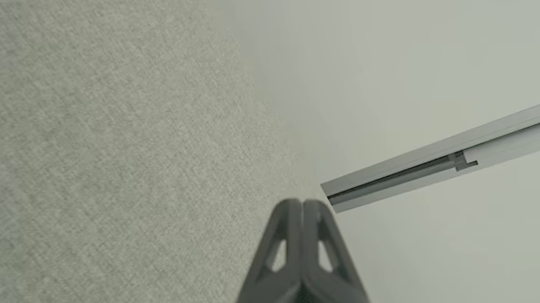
pixel (494,250) depth value ... 76 cm.
lens-to-pixel (375,248) distance ... 83 cm.
farther object (pixel (195,36) | pixel (481,162)) ... Pixel (481,162).
measured distance pixel (116,75) to pixel (375,248) ... 69 cm.
pixel (411,24) rearward offset from pixel (116,75) ... 40 cm.
point-to-point distance pixel (195,36)–pixel (481,162) ... 55 cm.
pixel (494,250) to pixel (411,24) dist ... 43 cm.
